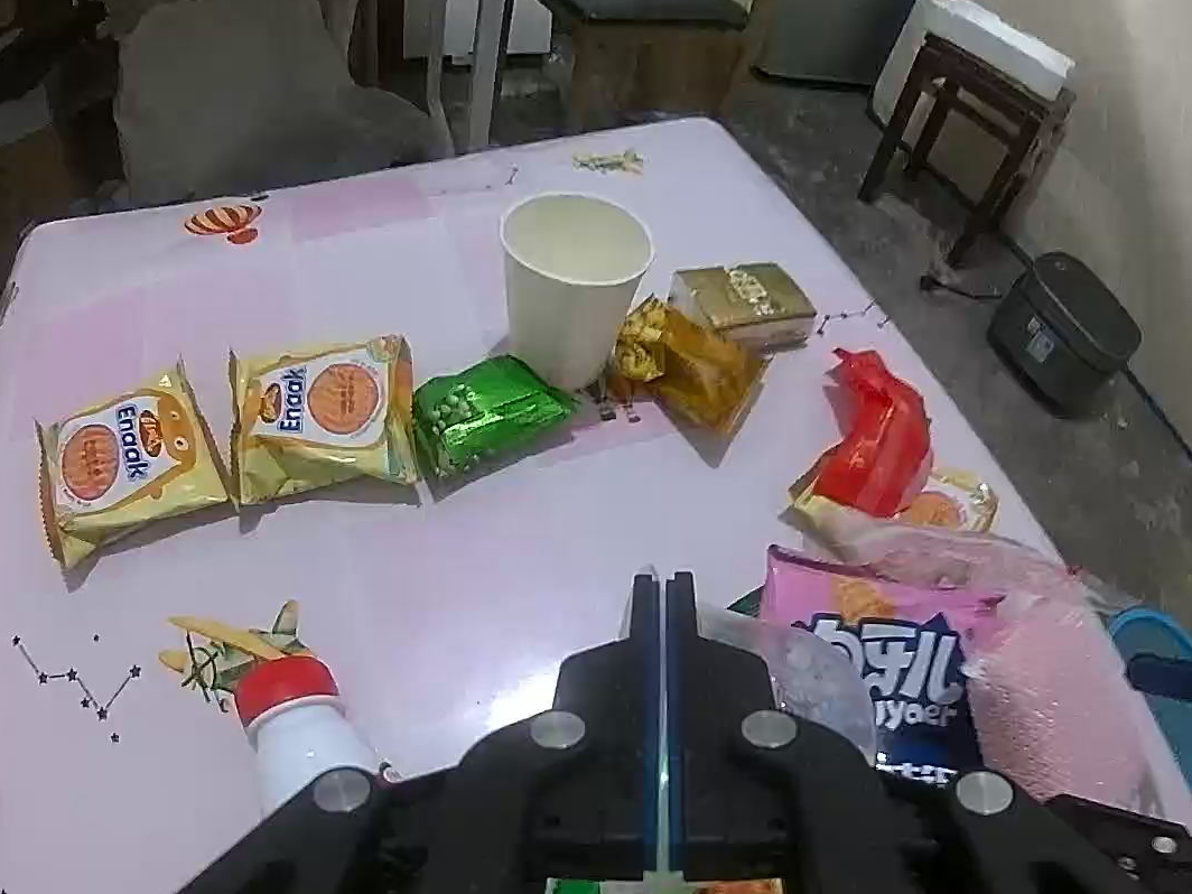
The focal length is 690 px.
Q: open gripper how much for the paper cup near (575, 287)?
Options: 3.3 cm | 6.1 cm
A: 6.1 cm
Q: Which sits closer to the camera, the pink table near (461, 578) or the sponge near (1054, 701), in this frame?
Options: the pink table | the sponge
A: the sponge
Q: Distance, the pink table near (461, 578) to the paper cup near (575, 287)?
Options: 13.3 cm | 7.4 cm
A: 13.3 cm
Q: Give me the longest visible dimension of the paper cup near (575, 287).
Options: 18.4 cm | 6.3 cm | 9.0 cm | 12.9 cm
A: 9.0 cm
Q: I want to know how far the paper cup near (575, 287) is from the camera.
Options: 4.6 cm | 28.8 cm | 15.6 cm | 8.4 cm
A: 28.8 cm
